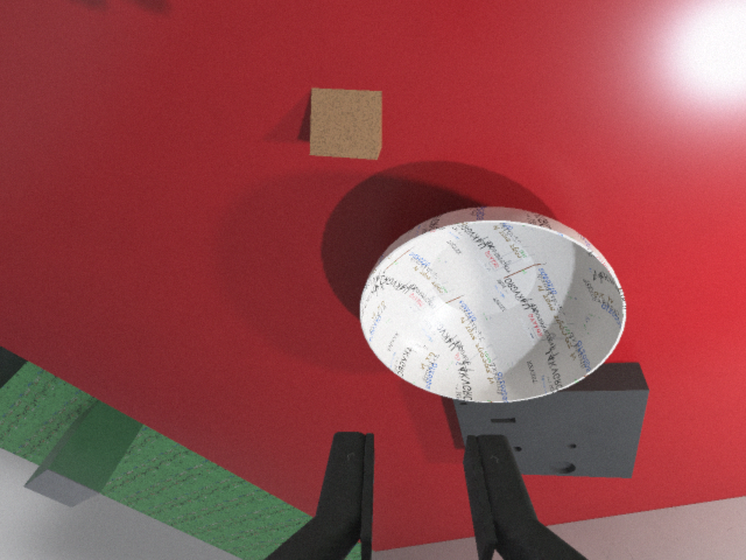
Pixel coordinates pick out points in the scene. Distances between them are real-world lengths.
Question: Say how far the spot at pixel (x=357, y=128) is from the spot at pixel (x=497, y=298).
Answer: roughly 9.4 inches

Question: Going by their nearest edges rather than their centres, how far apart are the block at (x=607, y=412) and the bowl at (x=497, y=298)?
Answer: roughly 1.6 inches

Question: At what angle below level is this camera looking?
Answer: roughly 48 degrees

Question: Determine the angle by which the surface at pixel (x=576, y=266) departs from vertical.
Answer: roughly 51 degrees

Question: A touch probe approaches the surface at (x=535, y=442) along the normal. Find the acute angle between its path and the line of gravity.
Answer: roughly 0 degrees

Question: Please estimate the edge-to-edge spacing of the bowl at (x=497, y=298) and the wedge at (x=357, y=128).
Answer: roughly 2.6 inches

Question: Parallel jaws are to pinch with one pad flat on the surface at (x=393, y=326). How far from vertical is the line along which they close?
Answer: roughly 52 degrees

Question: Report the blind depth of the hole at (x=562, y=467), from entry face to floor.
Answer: roughly 0.3 inches

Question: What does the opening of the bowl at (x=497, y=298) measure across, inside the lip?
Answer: roughly 9.2 inches

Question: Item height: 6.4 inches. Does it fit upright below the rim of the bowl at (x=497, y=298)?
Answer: nope

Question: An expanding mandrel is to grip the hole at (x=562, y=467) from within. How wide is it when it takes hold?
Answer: roughly 1.4 inches

